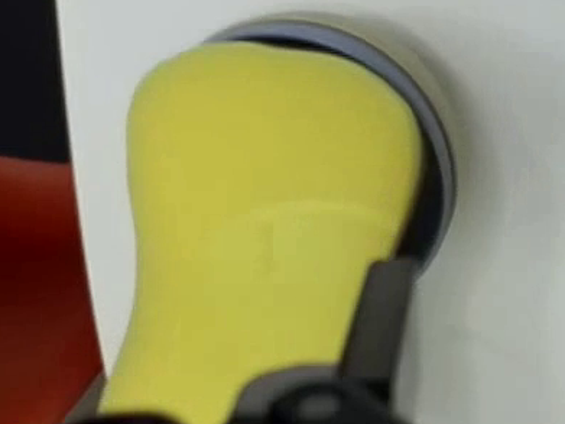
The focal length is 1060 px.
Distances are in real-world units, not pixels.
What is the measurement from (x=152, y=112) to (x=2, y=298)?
1.978 ft

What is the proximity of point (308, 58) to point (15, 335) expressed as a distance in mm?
619

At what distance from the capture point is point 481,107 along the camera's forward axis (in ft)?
1.800

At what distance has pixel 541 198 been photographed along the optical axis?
1.829ft

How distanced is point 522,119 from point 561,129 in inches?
0.83

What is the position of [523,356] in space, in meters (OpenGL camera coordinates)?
(0.139, -0.084, -0.603)

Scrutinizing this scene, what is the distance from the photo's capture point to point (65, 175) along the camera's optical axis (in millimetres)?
1093

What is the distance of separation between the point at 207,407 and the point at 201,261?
0.210 ft

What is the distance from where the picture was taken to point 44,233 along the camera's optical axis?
43.00 inches

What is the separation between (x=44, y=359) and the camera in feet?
3.184

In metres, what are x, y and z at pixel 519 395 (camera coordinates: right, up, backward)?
(0.139, -0.109, -0.615)

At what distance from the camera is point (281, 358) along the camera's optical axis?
46.5 centimetres

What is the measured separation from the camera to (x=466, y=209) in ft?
1.890

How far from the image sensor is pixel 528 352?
23.63 inches

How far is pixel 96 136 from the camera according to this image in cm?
64.4

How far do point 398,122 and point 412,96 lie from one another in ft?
0.089

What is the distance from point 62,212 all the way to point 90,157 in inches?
18.01

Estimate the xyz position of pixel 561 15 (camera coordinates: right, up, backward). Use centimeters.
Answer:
(13.8, 9.8, -51.2)
